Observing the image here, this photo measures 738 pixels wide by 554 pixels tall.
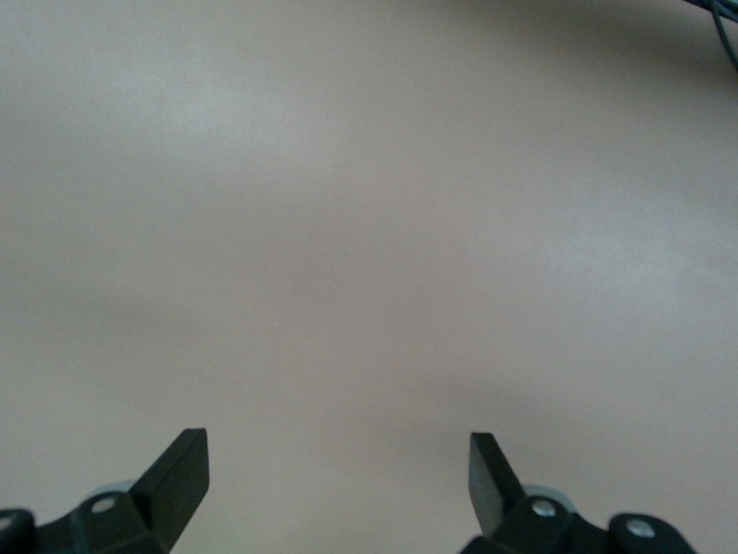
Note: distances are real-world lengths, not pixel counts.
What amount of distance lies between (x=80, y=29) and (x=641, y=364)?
0.813 metres

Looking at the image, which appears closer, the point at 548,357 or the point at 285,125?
the point at 285,125

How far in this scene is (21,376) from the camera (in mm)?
570

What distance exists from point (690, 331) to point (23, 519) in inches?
26.92

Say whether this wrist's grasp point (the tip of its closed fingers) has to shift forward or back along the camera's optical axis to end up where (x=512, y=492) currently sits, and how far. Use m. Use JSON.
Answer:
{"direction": "back", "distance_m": 0.050}

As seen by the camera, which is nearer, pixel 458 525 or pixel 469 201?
pixel 469 201

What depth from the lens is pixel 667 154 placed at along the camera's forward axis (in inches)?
21.72

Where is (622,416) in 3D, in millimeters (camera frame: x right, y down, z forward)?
(332, 182, 586)

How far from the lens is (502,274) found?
0.565 m

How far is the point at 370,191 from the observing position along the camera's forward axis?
0.552m

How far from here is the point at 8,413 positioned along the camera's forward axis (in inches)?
22.63

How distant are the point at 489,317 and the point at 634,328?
19.1 cm

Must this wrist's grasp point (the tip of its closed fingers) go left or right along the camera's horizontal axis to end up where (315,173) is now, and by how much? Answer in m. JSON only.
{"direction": "left", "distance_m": 0.059}

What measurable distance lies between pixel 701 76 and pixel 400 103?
37.1 cm

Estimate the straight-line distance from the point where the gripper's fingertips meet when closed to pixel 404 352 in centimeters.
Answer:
41.4

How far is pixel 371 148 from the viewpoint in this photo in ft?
1.792

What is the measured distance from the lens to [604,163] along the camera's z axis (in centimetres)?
55.2

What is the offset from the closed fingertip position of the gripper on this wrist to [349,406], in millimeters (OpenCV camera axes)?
(-18, 107, 416)

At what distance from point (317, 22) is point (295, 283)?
31.5 centimetres

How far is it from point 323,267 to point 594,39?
1.414 ft

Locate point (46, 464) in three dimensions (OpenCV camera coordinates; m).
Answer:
(-0.429, 0.245, 0.583)

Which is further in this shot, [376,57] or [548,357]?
[548,357]

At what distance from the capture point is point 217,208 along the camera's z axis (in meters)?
0.551

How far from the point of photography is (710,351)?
57.9 centimetres

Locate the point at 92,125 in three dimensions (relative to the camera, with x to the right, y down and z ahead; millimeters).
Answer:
(-340, -187, 538)
